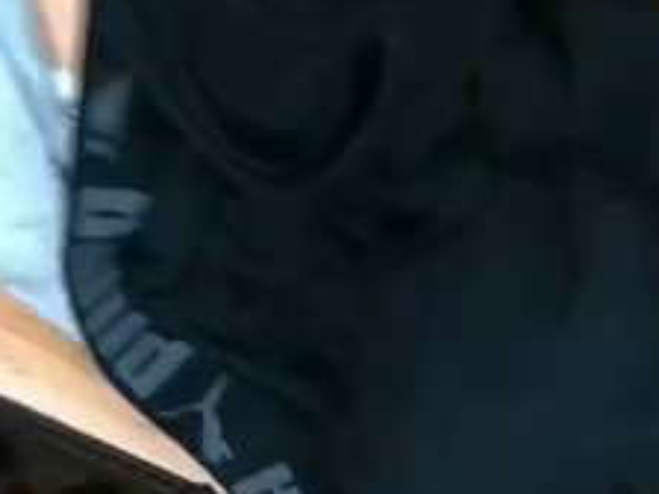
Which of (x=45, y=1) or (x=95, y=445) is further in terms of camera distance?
(x=95, y=445)

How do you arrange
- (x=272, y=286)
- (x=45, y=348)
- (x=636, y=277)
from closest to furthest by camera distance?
(x=636, y=277) → (x=272, y=286) → (x=45, y=348)

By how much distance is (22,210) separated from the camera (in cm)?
31.3

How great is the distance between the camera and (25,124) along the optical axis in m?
0.302

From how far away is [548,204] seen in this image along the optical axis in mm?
238

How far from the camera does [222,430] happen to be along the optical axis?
0.316 metres

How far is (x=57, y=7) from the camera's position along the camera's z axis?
292mm

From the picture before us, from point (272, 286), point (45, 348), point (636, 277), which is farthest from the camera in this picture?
point (45, 348)

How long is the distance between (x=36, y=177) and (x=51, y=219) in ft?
0.046

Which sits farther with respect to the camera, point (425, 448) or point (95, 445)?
point (95, 445)

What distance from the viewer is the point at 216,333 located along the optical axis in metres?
0.300

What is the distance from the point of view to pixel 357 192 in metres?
0.254

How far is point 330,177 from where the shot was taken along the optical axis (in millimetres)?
254

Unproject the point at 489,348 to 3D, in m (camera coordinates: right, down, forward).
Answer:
(0.043, 0.027, 0.253)

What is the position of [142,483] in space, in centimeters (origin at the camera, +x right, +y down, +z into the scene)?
(-7.9, 10.0, 39.5)

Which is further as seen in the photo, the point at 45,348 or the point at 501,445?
the point at 45,348

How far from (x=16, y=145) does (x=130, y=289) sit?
0.058m

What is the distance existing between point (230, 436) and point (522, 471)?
4.03 inches

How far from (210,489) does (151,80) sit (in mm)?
186

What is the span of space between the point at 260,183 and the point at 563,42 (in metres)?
0.087

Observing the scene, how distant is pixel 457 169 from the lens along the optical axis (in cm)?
24.3

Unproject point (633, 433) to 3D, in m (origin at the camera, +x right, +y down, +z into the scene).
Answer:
(0.083, 0.051, 0.257)
